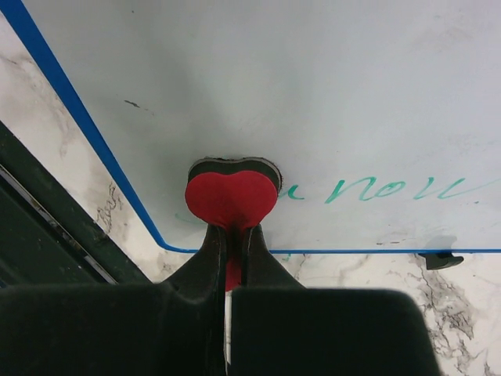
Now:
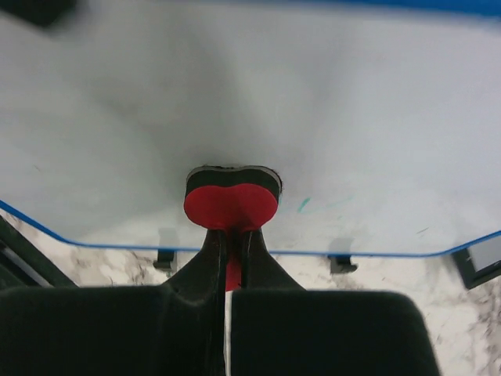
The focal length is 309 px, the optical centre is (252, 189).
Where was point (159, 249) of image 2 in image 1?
hidden
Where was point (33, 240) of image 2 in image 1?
[121, 244]
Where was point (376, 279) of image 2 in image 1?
[466, 276]
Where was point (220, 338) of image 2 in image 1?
on the gripper
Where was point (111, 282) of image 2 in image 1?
hidden
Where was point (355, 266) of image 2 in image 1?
[460, 260]
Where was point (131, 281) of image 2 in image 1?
hidden
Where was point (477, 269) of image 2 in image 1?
out of view
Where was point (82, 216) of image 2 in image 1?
hidden
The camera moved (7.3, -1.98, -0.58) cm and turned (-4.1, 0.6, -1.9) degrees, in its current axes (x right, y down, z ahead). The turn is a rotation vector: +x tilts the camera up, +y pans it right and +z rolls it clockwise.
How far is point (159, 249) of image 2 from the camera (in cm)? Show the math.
Same point in image 1: hidden, so can't triangulate
Estimated depth ≈ 23.7 cm
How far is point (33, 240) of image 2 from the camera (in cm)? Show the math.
Same point in image 1: (121, 244)
Lens distortion: small
With the camera's turn undone = (121, 244) rotated by (4.1, -0.6, 1.9) degrees = (117, 217)
Shift in x = 117 - 33 = 84 px
Pixels from centre = 117 - 252 = -135 px
Depth = (focal length · move right - pixels from centre · move ahead) / shift = (309 · 7.3 - (-135) · (-0.58)) / 84 = (2255.7 - 78.3) / 84 = 2177.4 / 84 = 25.9 cm
